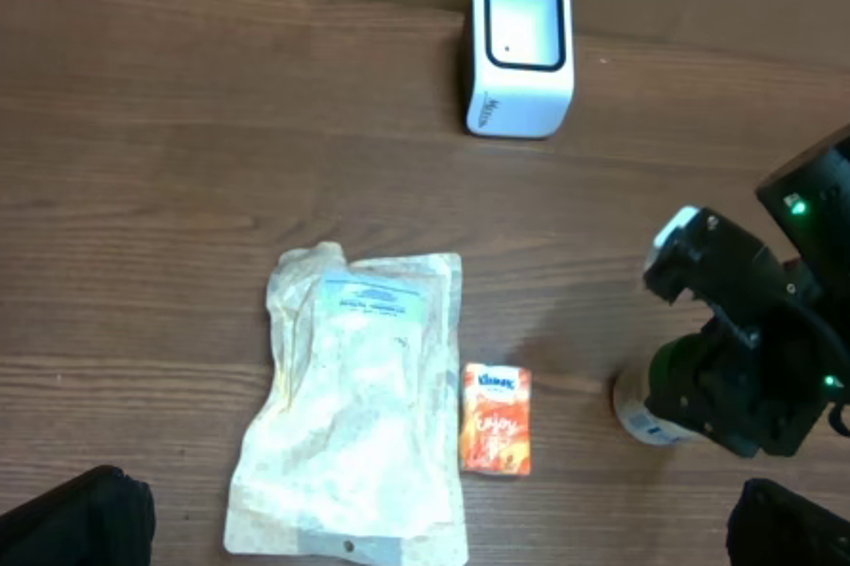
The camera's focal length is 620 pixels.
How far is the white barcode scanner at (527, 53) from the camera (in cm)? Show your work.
True size: about 9.3 cm
Opposite edges: (465, 53), (572, 53)
Size in the image = 572 - 465 = 107 px
Distance from the camera = focal length * true size / size in the image = 620 * 9.3 / 107 = 53.9 cm
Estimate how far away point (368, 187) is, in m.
0.524
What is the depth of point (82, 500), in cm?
8.3
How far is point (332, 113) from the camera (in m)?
0.547
